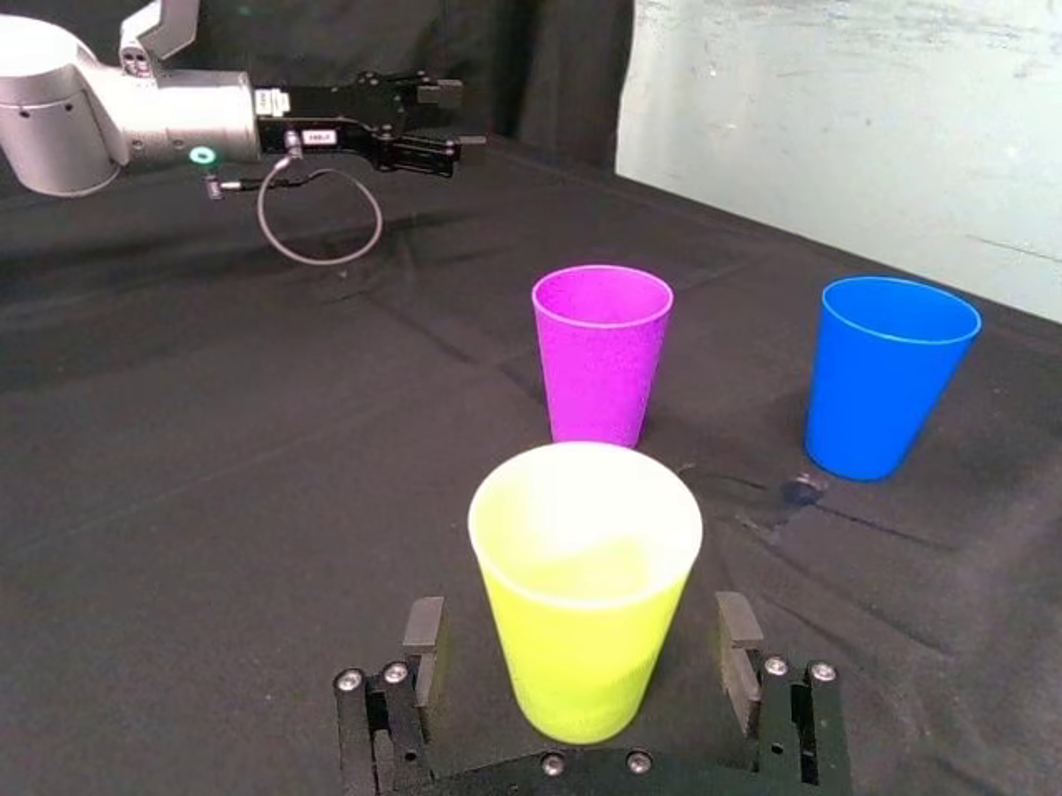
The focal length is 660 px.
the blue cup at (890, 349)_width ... 5.6cm
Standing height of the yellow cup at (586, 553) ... 8.4cm
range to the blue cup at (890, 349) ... 26.3cm
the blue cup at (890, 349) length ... 9.5cm
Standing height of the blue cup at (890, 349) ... 8.3cm
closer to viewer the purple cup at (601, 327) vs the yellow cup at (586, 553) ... the yellow cup
